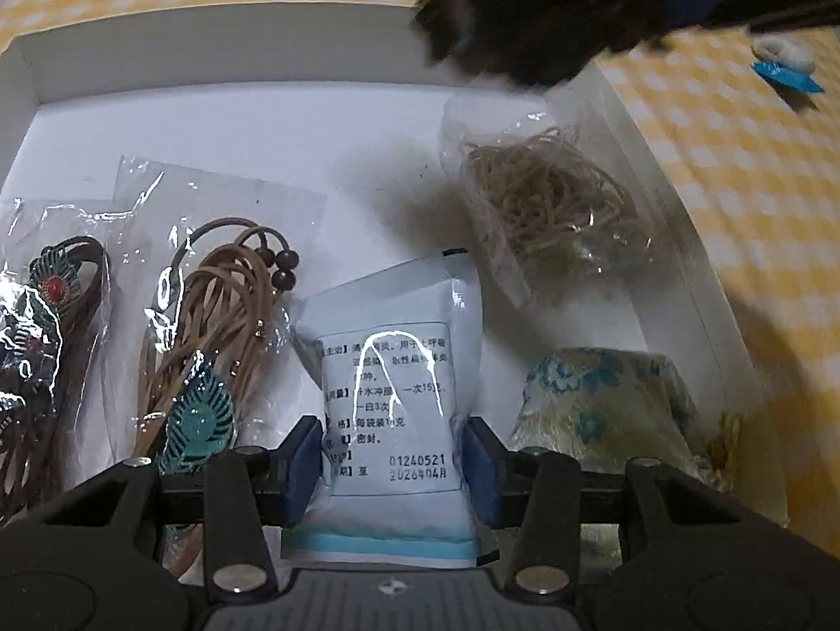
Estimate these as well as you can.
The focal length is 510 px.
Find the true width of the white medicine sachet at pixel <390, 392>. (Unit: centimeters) 3.5 cm
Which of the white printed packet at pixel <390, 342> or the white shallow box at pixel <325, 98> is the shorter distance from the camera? the white printed packet
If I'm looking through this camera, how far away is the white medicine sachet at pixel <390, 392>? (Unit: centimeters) 13.8 cm
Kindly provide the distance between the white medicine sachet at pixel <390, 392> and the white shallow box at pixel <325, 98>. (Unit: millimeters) 170 mm
